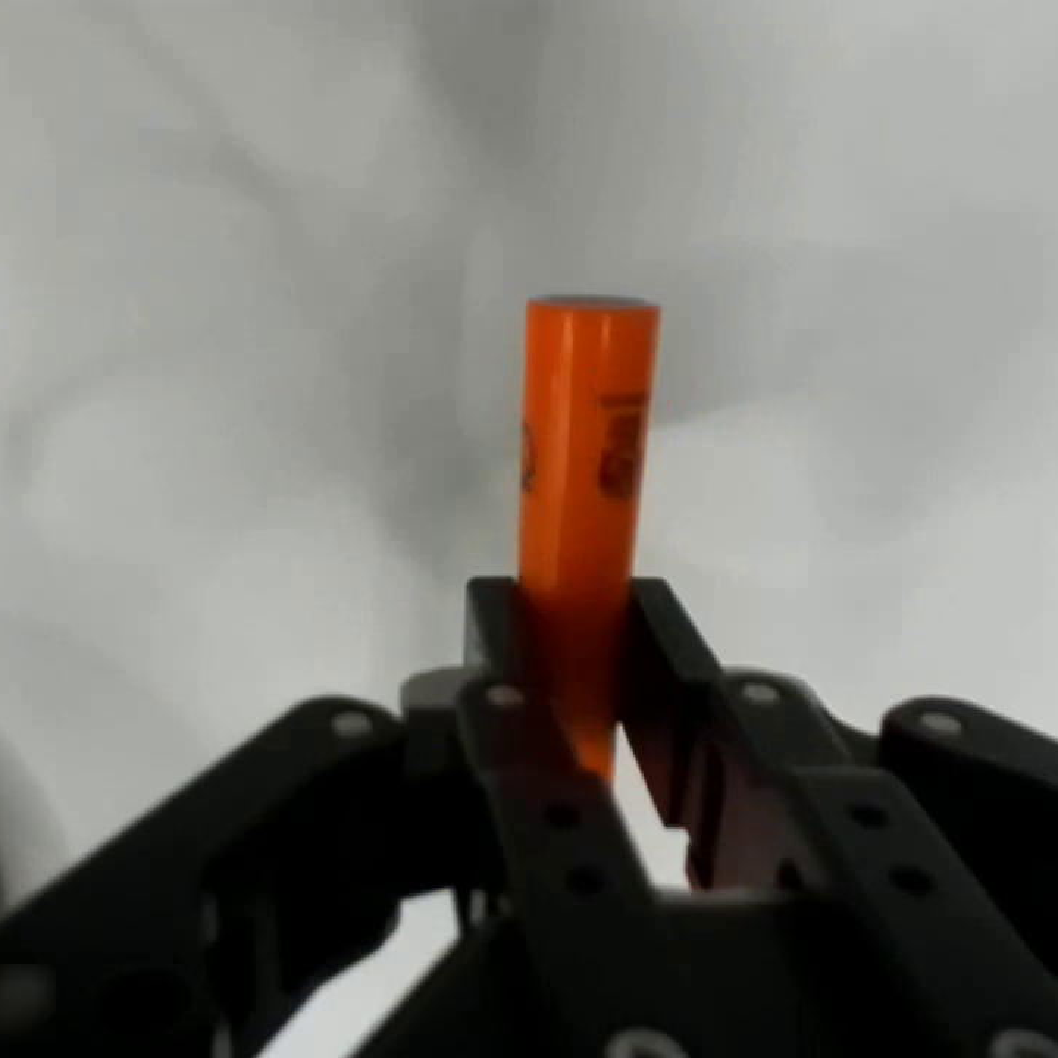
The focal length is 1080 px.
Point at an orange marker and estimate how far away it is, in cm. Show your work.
Pixel: (587, 332)
Endpoints: (519, 529), (633, 540)
Span in the image = √((633 - 519)² + (540 - 529)²) = 115 px
Real span ≈ 1.7 cm
Depth = focal length · real span / span in the image = 1080 · 1.7 / 115 = 16.0 cm
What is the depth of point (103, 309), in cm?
24.5
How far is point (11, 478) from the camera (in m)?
0.26
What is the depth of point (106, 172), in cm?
23.3
